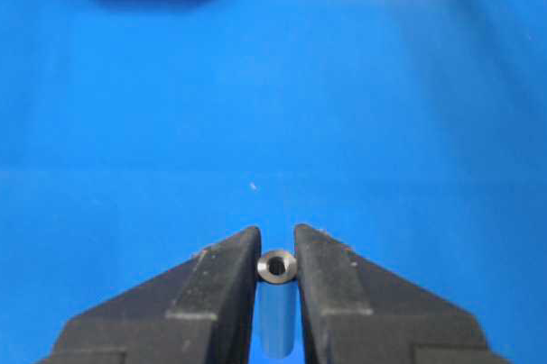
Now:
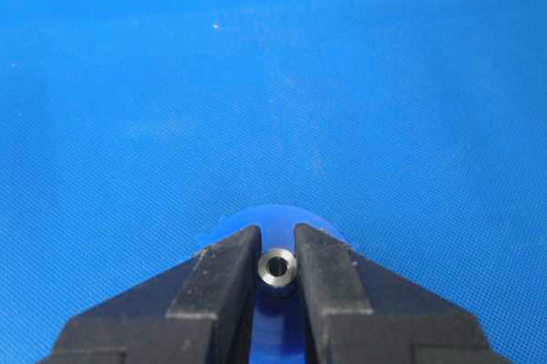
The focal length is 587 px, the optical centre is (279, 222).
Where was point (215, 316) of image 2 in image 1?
on the gripper
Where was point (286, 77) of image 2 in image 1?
hidden
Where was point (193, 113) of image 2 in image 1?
hidden
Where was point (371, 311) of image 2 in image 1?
on the gripper
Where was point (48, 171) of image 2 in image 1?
hidden
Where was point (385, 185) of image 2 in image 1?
hidden
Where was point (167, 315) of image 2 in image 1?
on the gripper
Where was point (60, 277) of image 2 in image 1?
out of view
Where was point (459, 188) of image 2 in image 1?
hidden
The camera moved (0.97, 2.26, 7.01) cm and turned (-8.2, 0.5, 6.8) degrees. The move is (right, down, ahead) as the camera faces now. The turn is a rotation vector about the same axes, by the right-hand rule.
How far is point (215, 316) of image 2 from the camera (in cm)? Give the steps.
Match in image 1: it moves with the camera, so can't triangulate
Estimated depth ≈ 9.1 cm
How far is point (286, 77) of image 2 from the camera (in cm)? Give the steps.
Match in image 1: hidden, so can't triangulate
Estimated depth ≈ 25.9 cm
